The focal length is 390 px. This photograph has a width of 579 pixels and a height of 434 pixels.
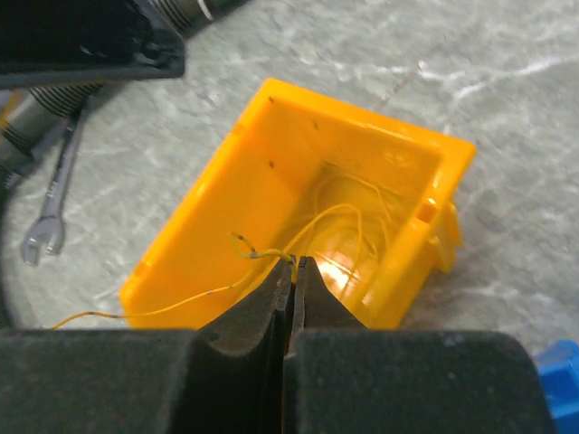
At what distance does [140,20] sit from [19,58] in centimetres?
3.4

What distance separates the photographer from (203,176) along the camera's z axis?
20.9 centimetres

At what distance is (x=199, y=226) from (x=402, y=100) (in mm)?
162

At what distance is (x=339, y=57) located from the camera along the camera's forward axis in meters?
0.307

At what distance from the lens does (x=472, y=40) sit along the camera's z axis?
10.27 inches

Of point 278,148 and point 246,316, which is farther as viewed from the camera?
point 278,148

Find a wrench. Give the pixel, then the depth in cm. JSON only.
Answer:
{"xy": [53, 203], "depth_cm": 39.1}

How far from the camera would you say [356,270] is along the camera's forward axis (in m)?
0.234

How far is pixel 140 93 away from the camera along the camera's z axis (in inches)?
15.91

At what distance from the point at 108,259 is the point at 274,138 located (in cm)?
19.6

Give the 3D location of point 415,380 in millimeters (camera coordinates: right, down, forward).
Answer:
(10, 13, 30)

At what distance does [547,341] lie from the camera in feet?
0.592

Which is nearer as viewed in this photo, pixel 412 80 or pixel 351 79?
pixel 412 80

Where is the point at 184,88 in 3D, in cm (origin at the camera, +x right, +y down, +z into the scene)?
(-9.9, -12.2, 37.7)

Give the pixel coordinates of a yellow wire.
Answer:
[194, 297]

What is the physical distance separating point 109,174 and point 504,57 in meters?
0.340

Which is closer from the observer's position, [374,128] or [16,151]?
[374,128]

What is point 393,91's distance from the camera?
0.273 m

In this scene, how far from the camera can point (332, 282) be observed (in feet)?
0.787
